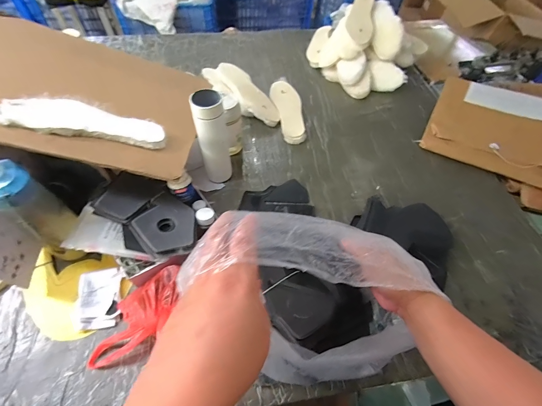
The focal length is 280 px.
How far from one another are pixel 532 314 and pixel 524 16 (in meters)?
1.598

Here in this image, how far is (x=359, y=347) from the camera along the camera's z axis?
0.374m

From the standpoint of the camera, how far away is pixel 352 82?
2.921 feet

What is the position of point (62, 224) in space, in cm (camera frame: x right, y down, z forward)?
(-37.2, 3.8, 49.6)

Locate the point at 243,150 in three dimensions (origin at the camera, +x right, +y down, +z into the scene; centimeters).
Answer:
(-7.4, -14.3, 76.1)

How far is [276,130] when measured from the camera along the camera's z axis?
81.5cm

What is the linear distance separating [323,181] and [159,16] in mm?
1469

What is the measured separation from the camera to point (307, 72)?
0.971m

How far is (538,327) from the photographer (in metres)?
0.528

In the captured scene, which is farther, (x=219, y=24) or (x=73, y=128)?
(x=219, y=24)

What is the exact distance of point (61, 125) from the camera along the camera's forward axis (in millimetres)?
483

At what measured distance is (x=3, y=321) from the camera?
512mm

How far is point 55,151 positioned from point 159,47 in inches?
29.26

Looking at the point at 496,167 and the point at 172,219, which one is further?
the point at 496,167

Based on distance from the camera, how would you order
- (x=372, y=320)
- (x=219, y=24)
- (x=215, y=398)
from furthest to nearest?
(x=219, y=24), (x=372, y=320), (x=215, y=398)

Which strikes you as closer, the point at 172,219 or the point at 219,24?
the point at 172,219

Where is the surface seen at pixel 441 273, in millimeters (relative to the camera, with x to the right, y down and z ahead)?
(353, 145, 576)

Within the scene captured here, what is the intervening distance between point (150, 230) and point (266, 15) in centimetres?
208.5

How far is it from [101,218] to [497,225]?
2.833 ft

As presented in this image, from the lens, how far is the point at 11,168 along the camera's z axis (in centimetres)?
42.0

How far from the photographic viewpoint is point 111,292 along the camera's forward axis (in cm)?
54.1

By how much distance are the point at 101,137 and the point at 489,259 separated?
2.711ft

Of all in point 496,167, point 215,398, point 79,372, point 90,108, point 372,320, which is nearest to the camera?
point 215,398
